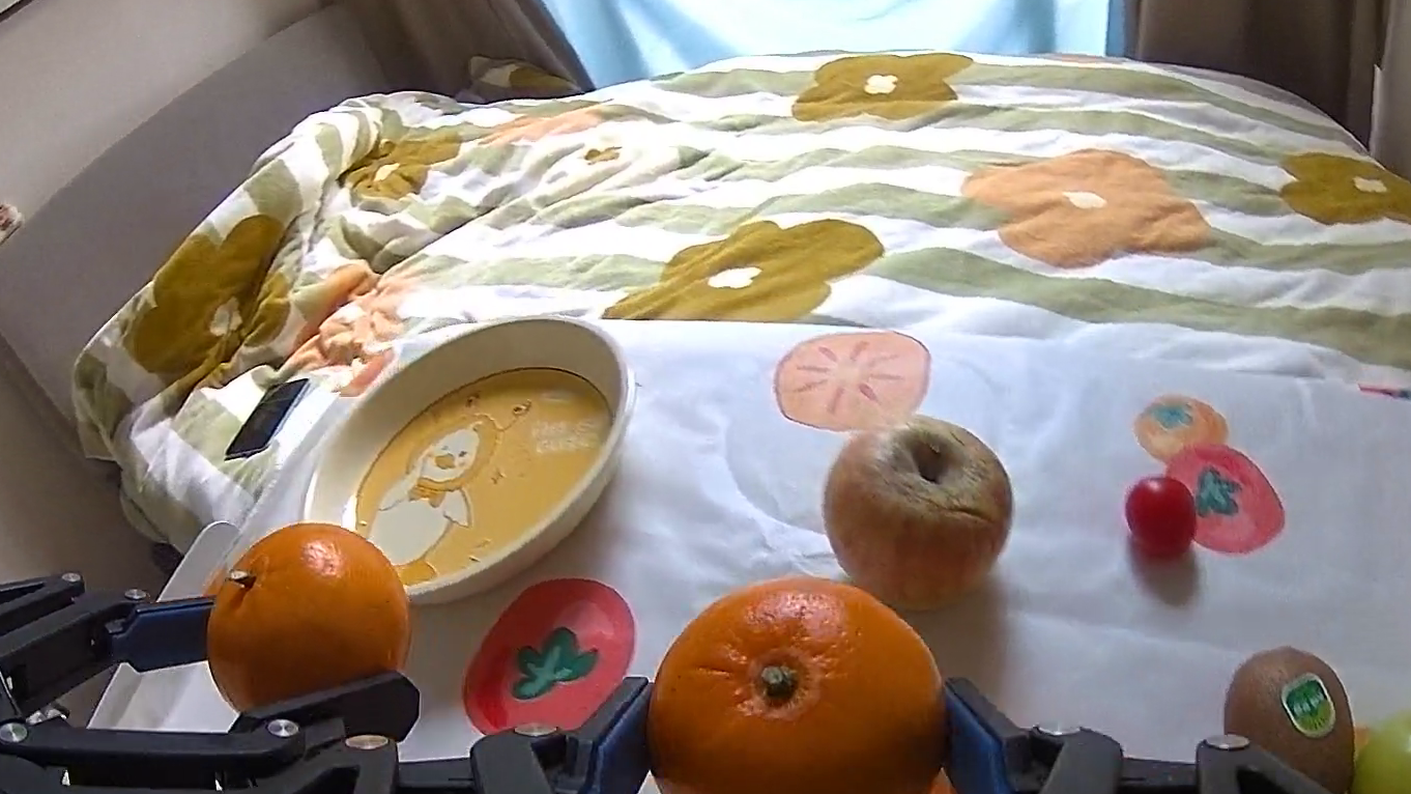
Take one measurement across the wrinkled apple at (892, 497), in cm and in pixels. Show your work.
Actual size ≈ 6.8 cm
Edge pixels: (833, 464), (997, 555)
Size in pixels = sqrt((997 - 833)^2 + (555 - 464)^2) = 188 px
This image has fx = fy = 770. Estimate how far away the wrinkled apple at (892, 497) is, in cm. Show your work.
Distance from the camera = focal length * actual size / size in pixels = 770 * 6.8 / 188 = 27.9 cm
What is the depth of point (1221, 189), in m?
0.78
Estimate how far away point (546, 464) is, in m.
0.38
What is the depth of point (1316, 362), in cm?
56.9
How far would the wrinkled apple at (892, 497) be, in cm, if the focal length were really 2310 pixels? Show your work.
Distance from the camera = focal length * actual size / size in pixels = 2310 * 6.8 / 188 = 83.6 cm
